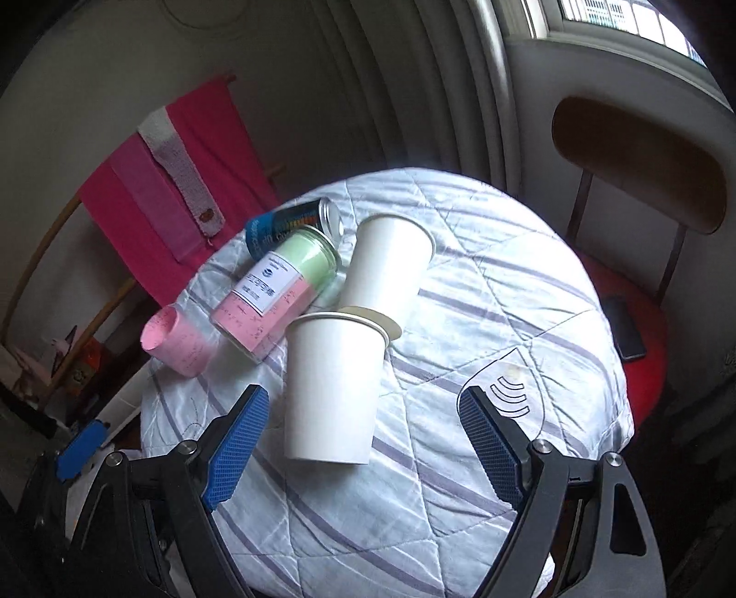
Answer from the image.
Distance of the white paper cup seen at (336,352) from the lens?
roughly 0.165m
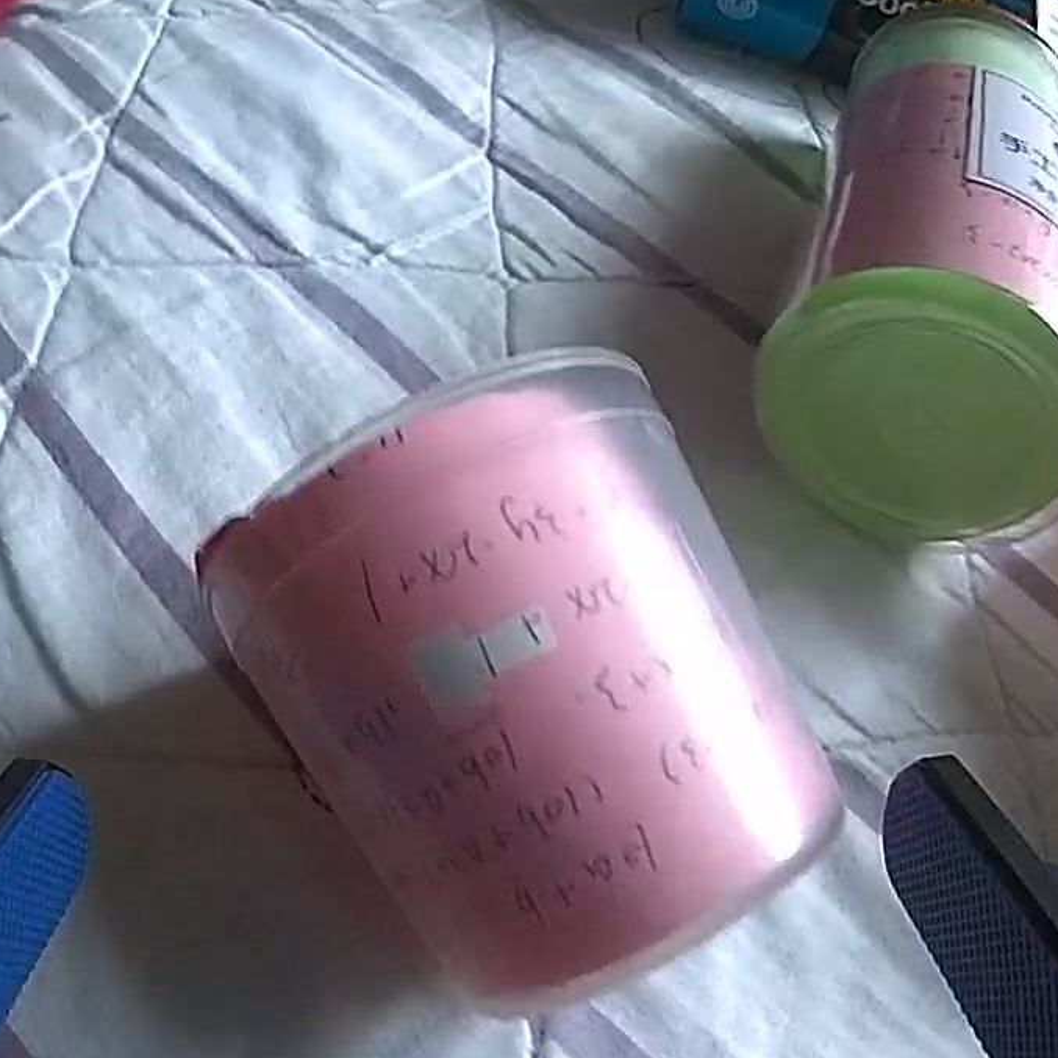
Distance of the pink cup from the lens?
roughly 0.102m
